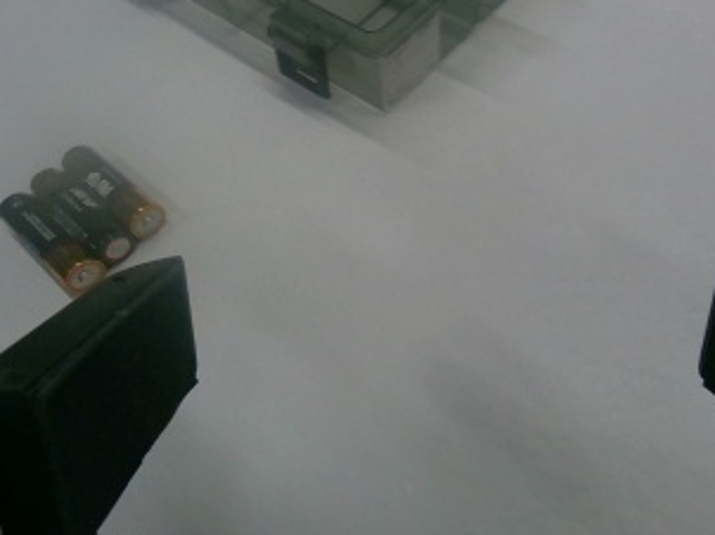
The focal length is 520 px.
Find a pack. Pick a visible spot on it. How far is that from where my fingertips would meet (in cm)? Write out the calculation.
Where the fingertips would meet: pixel (437, 280), depth: about 11.2 cm
Pack: pixel (81, 218), depth: about 18.6 cm
Forward = object depth - fingertip depth = 18.6 - 11.2 = 7.4 cm
Right of the fingertips: about -12.3 cm
Down from the fingertips: about -1.8 cm
Total distance = sqrt(forward^2 + right^2 + down^2) = sqrt(7.4^2 + (-12.3)^2 + (-1.8)^2) = 14.5 cm
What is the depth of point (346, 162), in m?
0.204
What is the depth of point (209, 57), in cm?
23.9
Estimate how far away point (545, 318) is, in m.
0.167
